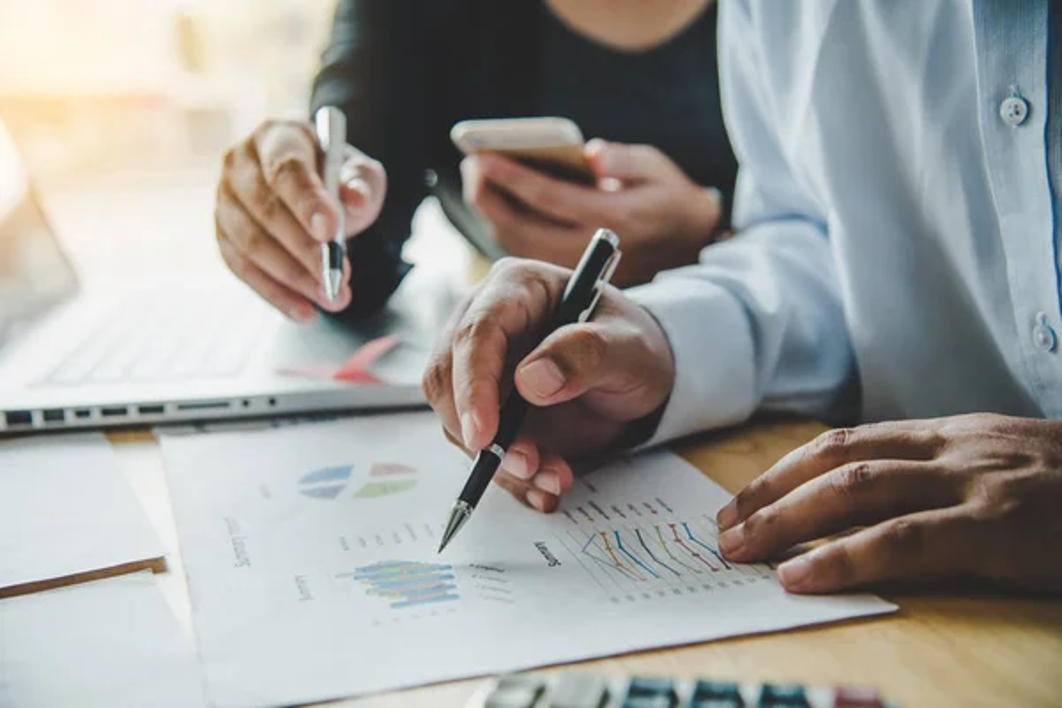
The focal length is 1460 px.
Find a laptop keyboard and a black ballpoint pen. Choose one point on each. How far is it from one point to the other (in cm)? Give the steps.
Laptop keyboard: pixel (165, 342), depth ~ 74.6 cm
Black ballpoint pen: pixel (517, 406), depth ~ 58.5 cm
Difference across the image ~ 18.4 cm
Depth difference = 74.6 - 58.5 = 16.1 cm
Straight-line distance = sqrt(difference across the image**2 + depth difference**2) = sqrt(18.4**2 + 16.1**2) = 24.4 cm
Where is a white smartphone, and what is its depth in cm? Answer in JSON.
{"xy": [530, 144], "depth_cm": 83.5}
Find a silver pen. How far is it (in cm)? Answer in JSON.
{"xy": [331, 183], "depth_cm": 74.4}
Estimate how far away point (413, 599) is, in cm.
52.4
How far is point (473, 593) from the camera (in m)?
0.528
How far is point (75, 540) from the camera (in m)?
0.560
